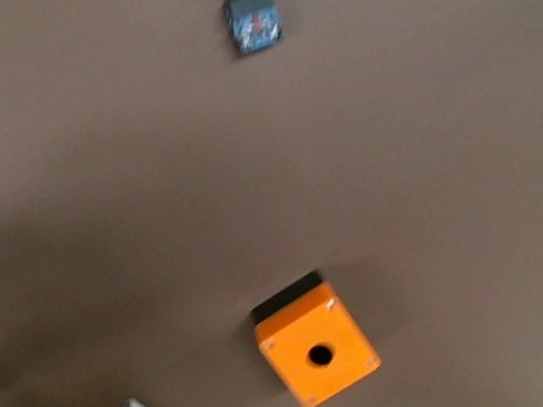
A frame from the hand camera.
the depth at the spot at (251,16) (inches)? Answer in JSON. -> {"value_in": 17.7}
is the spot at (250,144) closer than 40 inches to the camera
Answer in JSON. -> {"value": true}
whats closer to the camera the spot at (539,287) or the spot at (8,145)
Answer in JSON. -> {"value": "spot at (8,145)"}
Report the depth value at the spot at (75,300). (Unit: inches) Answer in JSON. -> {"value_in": 20.3}
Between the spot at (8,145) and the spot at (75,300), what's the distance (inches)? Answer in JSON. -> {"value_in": 5.7}
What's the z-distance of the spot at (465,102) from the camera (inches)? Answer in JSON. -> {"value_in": 20.4}
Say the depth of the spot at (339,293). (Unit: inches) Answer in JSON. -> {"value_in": 21.7}
